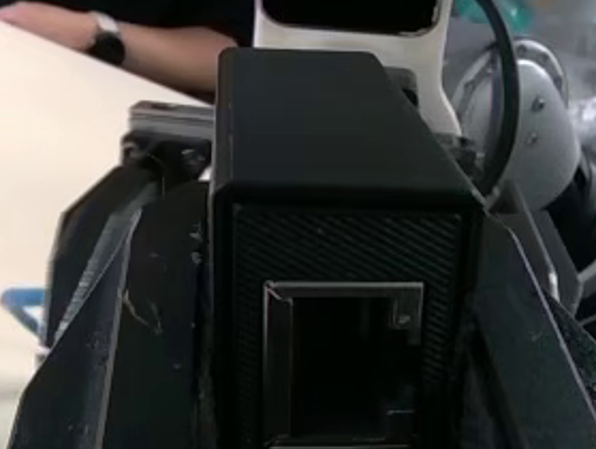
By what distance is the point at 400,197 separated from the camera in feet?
0.229

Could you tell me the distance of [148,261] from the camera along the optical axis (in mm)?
76

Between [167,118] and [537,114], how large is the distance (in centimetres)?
13.2

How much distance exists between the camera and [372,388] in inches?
2.88

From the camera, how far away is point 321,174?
0.072 meters

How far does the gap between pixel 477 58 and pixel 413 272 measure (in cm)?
20.8

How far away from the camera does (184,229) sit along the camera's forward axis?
82 mm

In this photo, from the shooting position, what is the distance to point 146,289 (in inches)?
2.86

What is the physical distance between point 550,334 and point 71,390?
0.130ft

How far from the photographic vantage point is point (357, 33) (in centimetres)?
18.1

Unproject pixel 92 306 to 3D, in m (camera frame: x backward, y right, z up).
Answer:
(-0.074, -0.018, -0.007)

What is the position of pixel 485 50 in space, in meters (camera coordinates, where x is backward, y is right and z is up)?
(-0.267, 0.058, 0.055)

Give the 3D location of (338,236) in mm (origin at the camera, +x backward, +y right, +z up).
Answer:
(-70, 3, -1)

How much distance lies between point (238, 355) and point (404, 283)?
15 millimetres

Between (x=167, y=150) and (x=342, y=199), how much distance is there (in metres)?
0.121

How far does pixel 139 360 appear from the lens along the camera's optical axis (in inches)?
2.56

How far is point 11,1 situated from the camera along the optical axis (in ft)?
2.750
